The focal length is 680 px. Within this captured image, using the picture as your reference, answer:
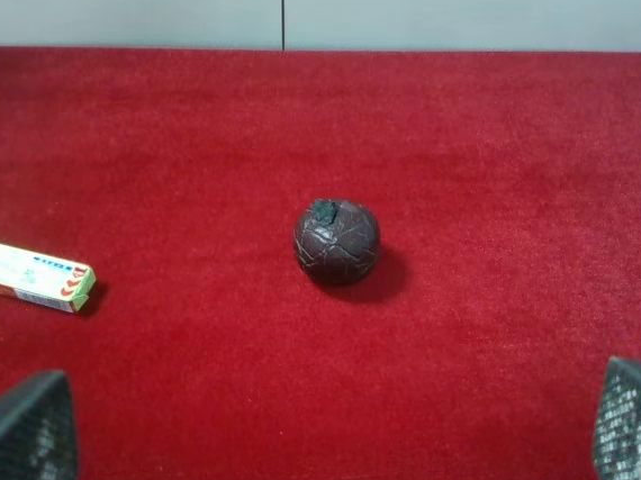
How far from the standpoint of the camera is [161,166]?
1.782ft

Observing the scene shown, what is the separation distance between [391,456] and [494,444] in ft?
0.199

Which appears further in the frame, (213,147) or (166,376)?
(213,147)

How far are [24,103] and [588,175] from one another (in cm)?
47.3

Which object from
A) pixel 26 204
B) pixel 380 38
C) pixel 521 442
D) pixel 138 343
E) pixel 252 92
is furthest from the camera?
pixel 380 38

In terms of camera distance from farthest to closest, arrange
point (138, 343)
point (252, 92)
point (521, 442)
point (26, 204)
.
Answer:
point (252, 92), point (26, 204), point (138, 343), point (521, 442)

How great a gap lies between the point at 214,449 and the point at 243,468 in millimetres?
21

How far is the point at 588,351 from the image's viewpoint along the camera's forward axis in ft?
1.461

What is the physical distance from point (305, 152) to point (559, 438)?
289mm

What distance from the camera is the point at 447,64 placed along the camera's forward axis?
2.140ft

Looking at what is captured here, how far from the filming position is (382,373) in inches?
16.85

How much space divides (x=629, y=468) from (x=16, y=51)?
65.9 centimetres

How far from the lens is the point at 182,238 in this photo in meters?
0.495

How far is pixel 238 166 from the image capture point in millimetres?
547

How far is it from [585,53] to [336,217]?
37.8cm

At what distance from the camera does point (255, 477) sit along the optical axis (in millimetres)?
382

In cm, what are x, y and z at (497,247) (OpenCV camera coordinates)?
(12.9, 0.6, 50.2)

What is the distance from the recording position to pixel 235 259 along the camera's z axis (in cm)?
48.4

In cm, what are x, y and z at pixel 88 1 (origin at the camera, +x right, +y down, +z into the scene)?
(-21.3, -21.9, 63.4)

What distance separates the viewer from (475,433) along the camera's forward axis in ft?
1.327

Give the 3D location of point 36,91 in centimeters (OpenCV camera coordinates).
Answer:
(-24.7, -12.9, 59.9)

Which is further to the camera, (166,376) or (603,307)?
(603,307)
